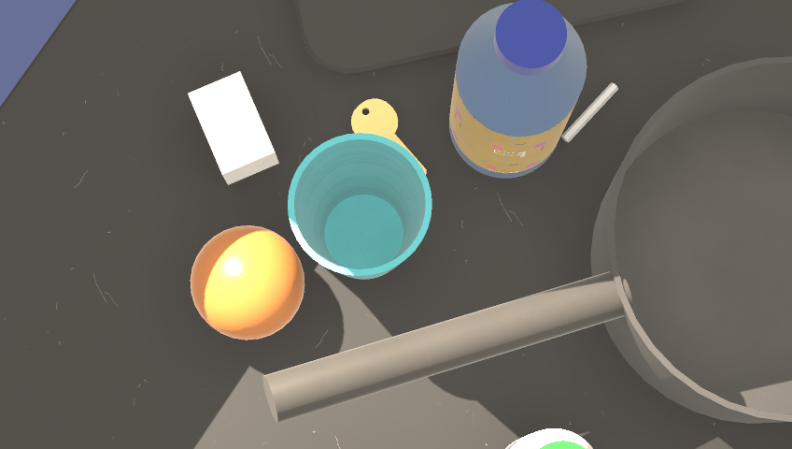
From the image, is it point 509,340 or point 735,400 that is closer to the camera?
point 509,340

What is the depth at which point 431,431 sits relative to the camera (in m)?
0.87

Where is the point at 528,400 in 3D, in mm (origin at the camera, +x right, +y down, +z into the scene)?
(67, 90, 877)

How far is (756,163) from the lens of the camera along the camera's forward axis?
891 millimetres

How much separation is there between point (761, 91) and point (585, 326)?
0.16 meters

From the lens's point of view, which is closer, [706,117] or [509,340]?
[509,340]

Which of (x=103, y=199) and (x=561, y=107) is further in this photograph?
(x=103, y=199)

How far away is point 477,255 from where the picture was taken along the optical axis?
0.89 meters

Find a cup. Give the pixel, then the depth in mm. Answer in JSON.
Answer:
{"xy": [360, 205], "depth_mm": 888}

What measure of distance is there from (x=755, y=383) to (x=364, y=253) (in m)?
0.21

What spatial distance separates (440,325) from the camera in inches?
30.60

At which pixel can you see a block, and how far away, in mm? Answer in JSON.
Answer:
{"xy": [233, 128], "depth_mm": 866}

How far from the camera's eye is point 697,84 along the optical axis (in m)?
0.80

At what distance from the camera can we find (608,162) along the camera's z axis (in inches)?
35.24

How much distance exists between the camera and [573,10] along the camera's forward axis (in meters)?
0.90

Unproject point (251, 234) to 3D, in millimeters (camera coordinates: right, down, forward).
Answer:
(-71, 5, 843)

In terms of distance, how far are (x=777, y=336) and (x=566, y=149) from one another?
0.473 ft

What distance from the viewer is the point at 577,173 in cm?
89.4

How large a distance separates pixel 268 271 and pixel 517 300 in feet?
0.41
